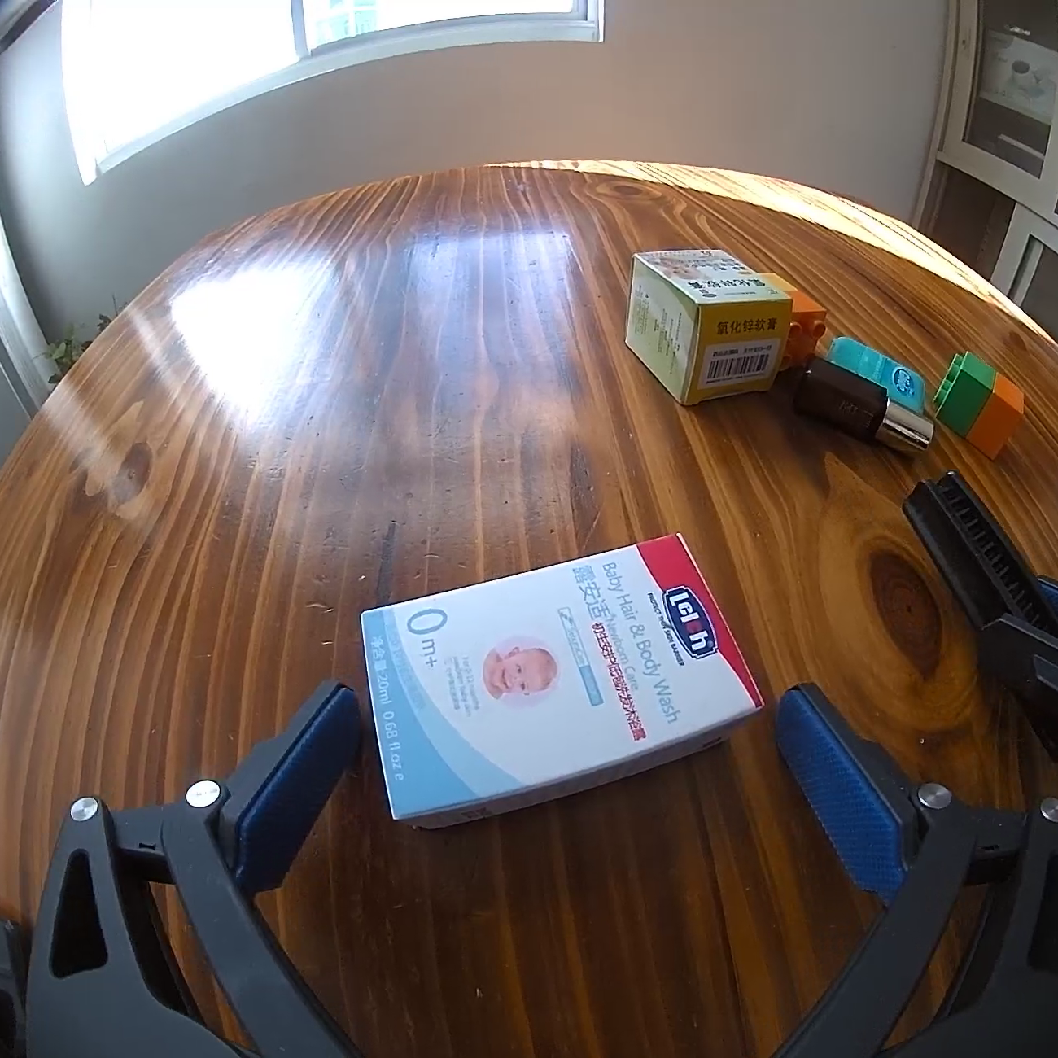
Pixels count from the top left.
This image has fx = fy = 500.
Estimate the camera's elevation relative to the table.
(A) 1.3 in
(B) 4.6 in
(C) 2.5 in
B
